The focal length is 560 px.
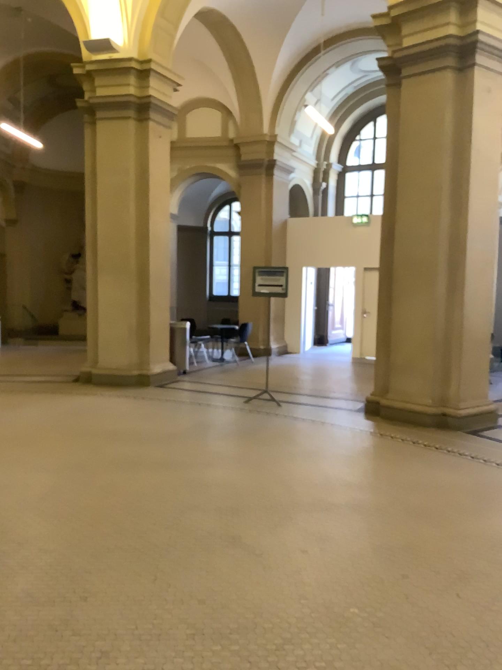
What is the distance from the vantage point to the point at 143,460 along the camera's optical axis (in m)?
4.82

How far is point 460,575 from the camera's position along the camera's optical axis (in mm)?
3078

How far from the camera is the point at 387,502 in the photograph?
408 cm

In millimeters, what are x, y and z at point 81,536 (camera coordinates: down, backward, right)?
(1273, -3432, -1031)

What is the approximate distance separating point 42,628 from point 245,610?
3.08 ft

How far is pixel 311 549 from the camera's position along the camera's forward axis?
3.34 metres

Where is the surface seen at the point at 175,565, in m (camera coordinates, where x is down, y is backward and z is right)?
(1.32, -3.12, -0.41)

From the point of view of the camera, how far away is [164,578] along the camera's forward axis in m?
2.98

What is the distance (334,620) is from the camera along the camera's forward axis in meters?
2.65

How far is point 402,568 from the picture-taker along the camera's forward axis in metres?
3.15

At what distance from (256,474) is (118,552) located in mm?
1584

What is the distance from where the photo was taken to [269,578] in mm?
3006

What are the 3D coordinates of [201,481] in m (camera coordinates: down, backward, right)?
(1.20, -4.39, -0.38)

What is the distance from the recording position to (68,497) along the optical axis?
4.02 meters
